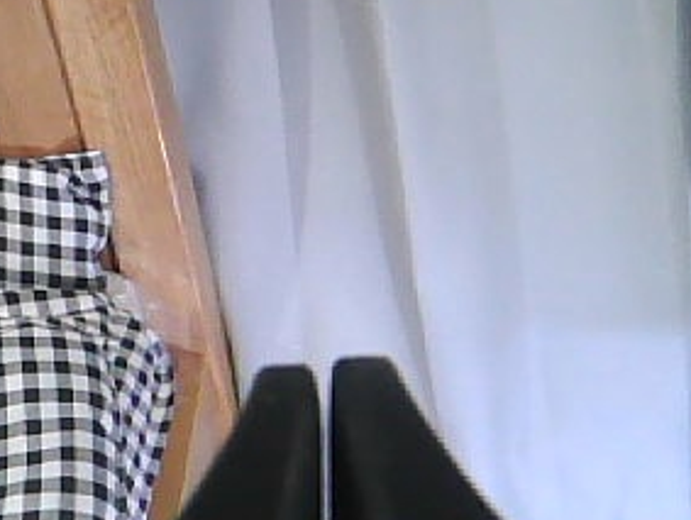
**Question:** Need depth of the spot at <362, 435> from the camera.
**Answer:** roughly 10.1 cm

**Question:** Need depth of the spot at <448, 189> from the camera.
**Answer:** roughly 98.2 cm

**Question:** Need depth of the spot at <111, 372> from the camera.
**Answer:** roughly 81.9 cm

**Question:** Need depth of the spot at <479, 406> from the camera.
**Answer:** roughly 107.2 cm

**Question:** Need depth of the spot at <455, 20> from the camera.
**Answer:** roughly 93.5 cm

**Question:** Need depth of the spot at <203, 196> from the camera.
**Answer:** roughly 101.9 cm

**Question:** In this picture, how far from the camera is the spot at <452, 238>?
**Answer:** roughly 99.9 cm

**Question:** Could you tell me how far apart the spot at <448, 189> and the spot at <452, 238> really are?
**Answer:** roughly 4.3 cm

